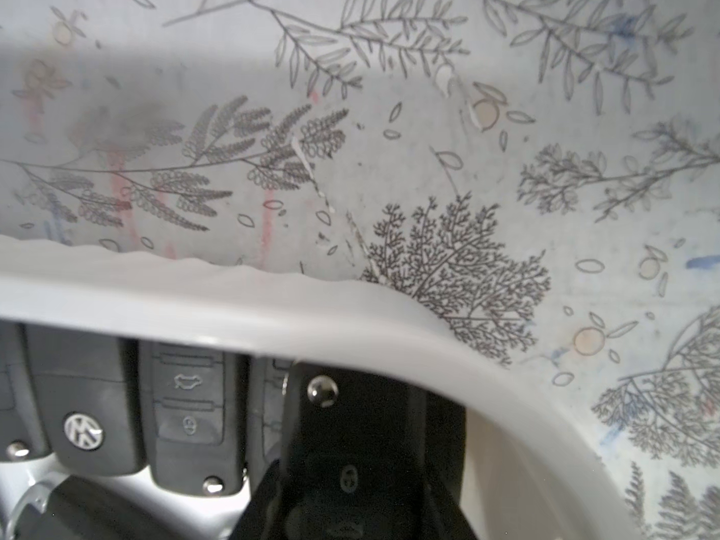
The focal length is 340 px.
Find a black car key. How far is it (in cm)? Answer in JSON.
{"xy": [81, 365], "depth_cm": 10.3}
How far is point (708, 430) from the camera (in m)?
0.111
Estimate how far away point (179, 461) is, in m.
0.108
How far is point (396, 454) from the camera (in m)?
0.077
